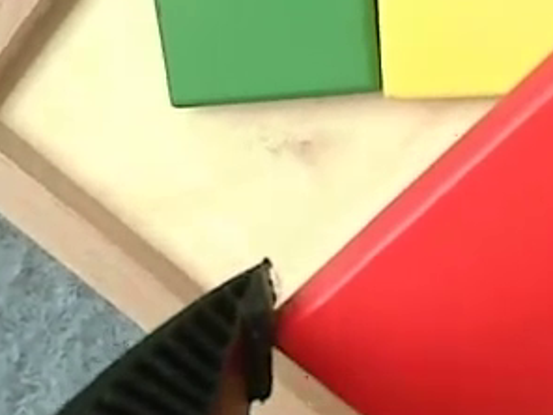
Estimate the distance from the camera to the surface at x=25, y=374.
About 0.180 metres

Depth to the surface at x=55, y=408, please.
About 0.181 metres

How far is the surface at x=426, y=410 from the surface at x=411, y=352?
About 0.010 metres

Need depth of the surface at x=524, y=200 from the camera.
About 0.111 metres

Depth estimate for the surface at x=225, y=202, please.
About 0.155 metres

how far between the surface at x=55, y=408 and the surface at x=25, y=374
About 0.009 metres

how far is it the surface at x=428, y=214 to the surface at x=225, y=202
About 0.052 metres

